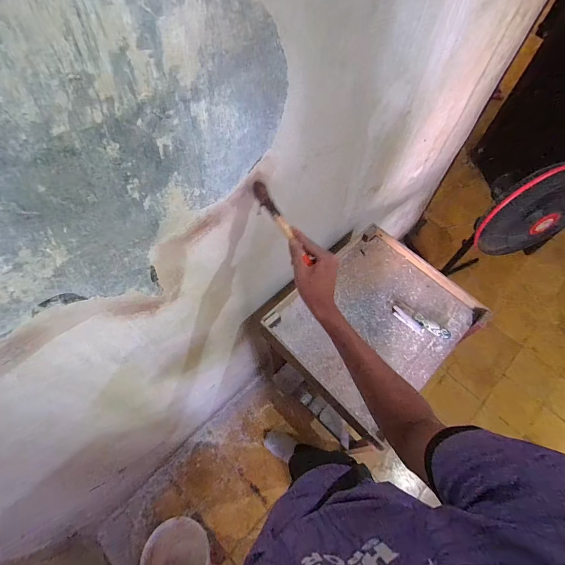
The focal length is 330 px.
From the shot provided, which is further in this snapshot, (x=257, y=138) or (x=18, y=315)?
(x=257, y=138)

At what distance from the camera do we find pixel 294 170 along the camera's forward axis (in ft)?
2.107

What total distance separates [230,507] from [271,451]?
259mm

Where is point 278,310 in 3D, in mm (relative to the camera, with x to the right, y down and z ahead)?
(-12, 84, 968)

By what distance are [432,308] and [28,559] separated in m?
1.336

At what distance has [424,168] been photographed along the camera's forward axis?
134.8 cm

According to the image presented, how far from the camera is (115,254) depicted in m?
0.462

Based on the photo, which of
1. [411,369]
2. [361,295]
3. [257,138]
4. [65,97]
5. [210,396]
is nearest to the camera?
[65,97]

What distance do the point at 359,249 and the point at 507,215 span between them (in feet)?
2.102

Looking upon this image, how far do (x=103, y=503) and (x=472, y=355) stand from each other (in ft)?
5.575

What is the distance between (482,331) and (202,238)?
1.704 meters

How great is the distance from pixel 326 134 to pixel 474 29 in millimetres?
558

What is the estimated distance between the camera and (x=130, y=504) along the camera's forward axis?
1256mm

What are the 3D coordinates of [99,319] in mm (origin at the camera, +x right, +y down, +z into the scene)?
(-298, 61, 535)

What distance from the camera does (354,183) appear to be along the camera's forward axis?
35.96 inches

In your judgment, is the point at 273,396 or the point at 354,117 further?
the point at 273,396

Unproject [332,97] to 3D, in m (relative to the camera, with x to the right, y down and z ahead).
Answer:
(0.090, -0.330, 0.582)

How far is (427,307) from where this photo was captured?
1000 millimetres

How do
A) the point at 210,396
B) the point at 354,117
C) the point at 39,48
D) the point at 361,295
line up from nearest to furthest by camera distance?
the point at 39,48 → the point at 354,117 → the point at 361,295 → the point at 210,396

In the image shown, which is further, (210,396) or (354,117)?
(210,396)

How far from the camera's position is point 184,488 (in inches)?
52.70

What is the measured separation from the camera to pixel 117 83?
0.321 m

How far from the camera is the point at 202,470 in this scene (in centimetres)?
137.3
